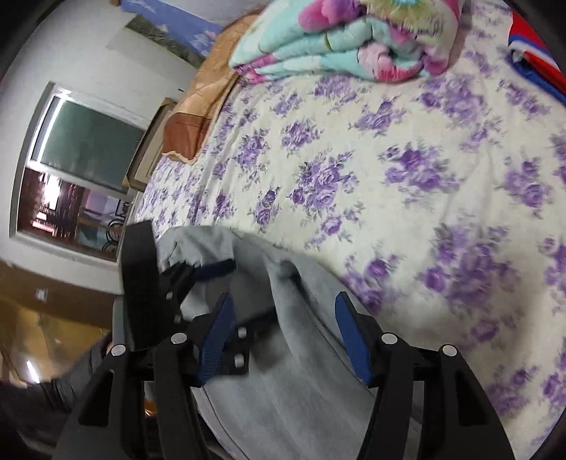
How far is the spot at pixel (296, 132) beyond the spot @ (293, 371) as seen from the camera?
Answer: Depth difference is 3.5 in.
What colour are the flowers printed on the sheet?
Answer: Purple
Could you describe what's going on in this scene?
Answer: A black gripper is held over a grey piece of clothing lying on a bed with a floral sheet. Folded, colourful fabric sits near the top of the view, and a dim, cluttered part of the room is visible to the left.
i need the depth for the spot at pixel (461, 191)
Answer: 4.9 in or so.
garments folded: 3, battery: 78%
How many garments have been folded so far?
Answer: 3 garments
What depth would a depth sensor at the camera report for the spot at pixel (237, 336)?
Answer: Its depth is about 6.3 in.
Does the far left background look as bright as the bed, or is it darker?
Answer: Mostly darker, with some bright spots
